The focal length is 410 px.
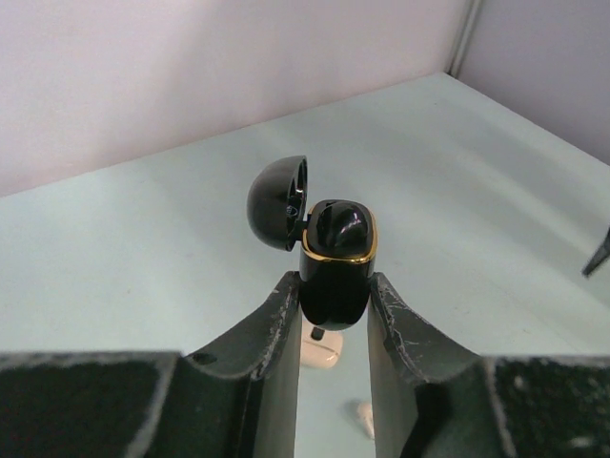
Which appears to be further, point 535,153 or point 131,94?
point 535,153

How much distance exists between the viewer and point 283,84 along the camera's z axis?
0.710m

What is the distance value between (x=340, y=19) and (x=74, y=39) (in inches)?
16.04

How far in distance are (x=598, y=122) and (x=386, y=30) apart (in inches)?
17.88

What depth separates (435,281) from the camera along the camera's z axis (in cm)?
49.4

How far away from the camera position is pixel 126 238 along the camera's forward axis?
0.516 m

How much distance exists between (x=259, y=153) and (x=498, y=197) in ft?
1.252

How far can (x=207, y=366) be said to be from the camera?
76mm

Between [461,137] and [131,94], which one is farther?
[461,137]

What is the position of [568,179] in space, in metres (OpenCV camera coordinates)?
(0.458, -0.085, 0.670)

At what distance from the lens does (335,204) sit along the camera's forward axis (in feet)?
0.399

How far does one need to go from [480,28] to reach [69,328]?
3.119 feet

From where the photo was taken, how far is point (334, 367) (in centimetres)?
41.0

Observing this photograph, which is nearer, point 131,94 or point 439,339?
point 439,339

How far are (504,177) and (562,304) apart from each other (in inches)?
9.99

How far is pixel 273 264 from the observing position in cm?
50.0

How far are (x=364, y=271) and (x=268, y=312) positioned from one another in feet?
0.101

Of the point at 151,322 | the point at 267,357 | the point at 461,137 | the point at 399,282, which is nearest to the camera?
the point at 267,357

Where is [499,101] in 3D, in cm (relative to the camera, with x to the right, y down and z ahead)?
(45.1, -29.5, 90.8)

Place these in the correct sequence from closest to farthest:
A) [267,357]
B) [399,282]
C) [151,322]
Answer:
[267,357]
[151,322]
[399,282]

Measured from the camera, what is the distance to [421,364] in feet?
0.244

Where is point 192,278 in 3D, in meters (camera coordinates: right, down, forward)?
(-0.126, 0.056, 0.478)

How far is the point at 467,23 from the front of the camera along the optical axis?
2.911 feet
